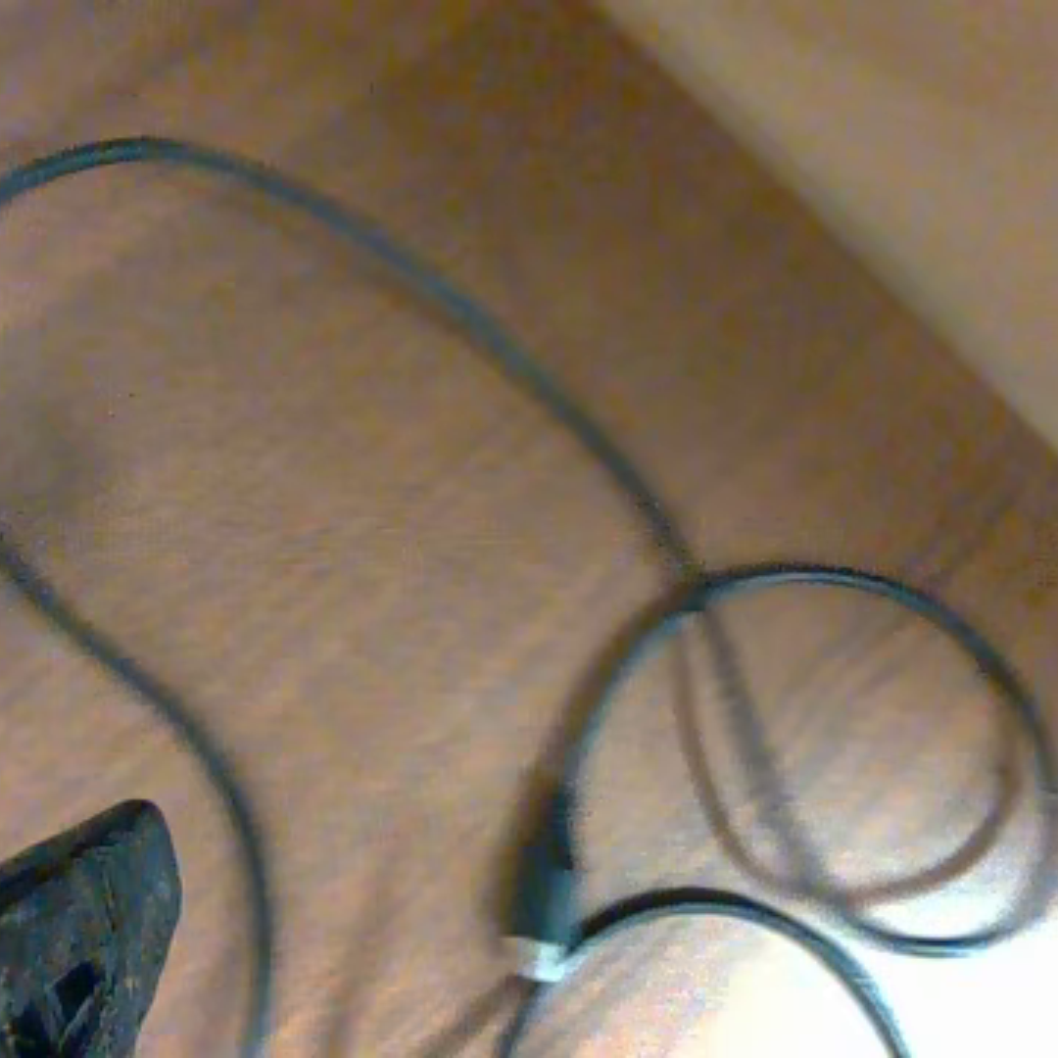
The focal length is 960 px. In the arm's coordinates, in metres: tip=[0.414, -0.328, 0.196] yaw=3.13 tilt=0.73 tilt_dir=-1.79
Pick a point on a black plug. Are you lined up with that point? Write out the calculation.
Black plug: at (545, 915)
Going straight down, the gripper lands at: (530, 827)
Error right in the image ≈ 0.005 m
Error up in the image ≈ -0.023 m
Image right, in the arm's axes = (cos(yaw), sin(yaw)) = (cos(3.13), sin(3.13)) = (-1.000, 0.012)
Image up, in the arm's axes = (-sin(yaw), cos(yaw)) = (-0.012, -1.000)
Move = error right × image right + error up × image up = 0.005 × (-1.000, 0.012) + (-0.023) × (-0.012, -1.000) = (-0.005, 0.023) m
Target = tip + move = (0.414, -0.328) + (-0.005, 0.023) = (0.409, -0.305) m
Distance to move = √((-0.005)² + 0.023²) = 0.024 m
Lined up (within 0.02 m)? 0.024 ≥ 0.02, so no
